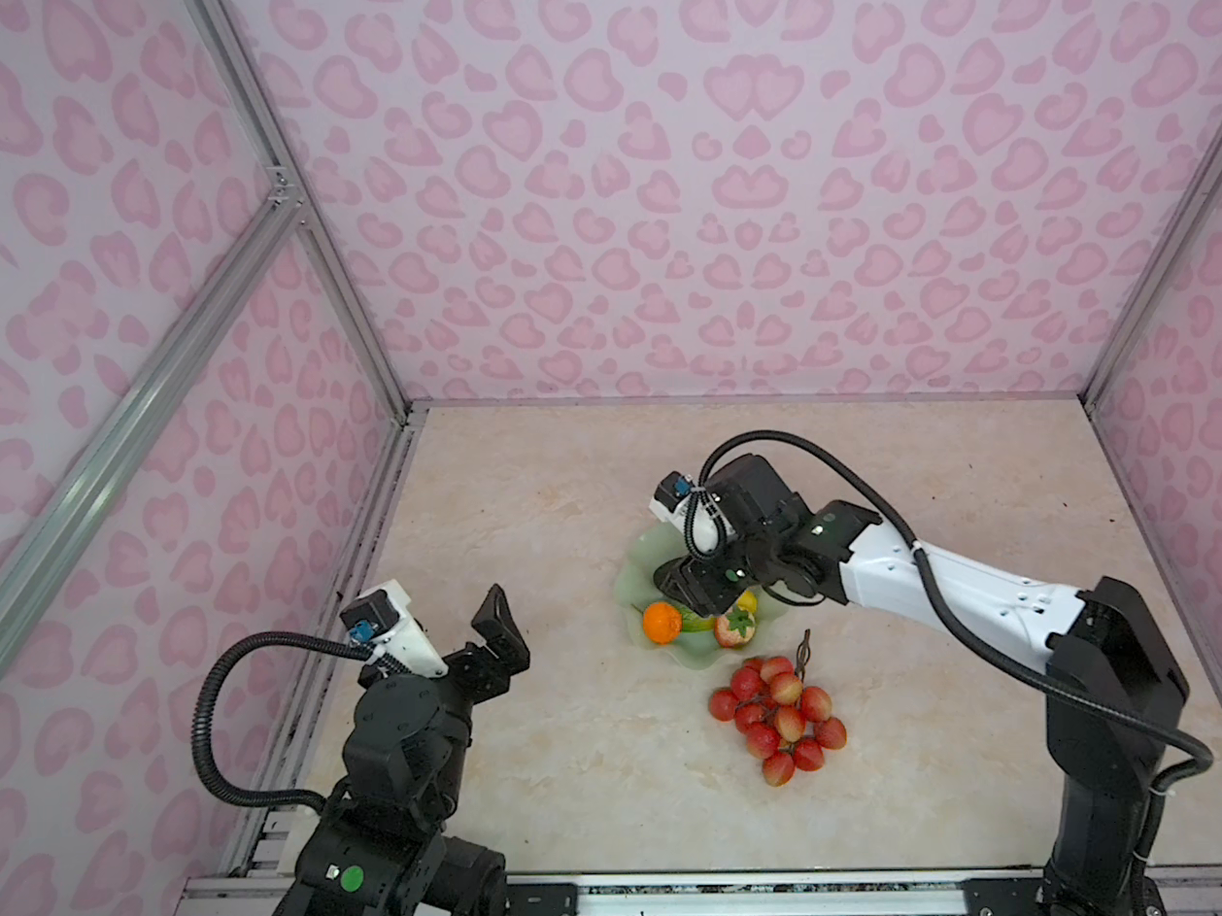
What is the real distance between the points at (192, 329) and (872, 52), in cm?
81.8
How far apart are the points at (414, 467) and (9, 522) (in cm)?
57.2
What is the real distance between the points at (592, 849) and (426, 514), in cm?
54.0
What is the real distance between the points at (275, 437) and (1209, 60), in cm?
124.6
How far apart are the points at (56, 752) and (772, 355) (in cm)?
98.2
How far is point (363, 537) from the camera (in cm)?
110.8
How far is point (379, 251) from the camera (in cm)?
104.7
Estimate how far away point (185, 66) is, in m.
0.784
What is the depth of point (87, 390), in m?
0.670
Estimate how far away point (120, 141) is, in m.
0.700
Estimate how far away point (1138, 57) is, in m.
0.863
